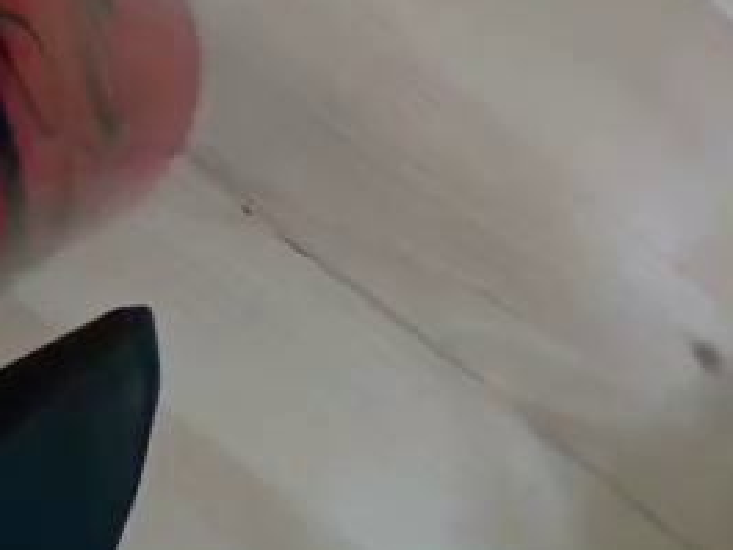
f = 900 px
> What's the distance to the spot at (551, 139) from the camera position? A rough figure will do.
0.18 m, roughly.
> How far from the spot at (419, 98) is the spot at (551, 139)? A rough figure will do.
Straight line: 0.03 m.
> Give me the range from the camera to the spot at (372, 100). A rough figure will do.
Roughly 0.18 m.
> From this vantage point, how far off is the spot at (319, 252)? A rough figure will do.
Roughly 0.19 m from the viewpoint.
> The spot at (305, 70) is less than 0.4 m from camera, true? Answer yes or no.
Yes
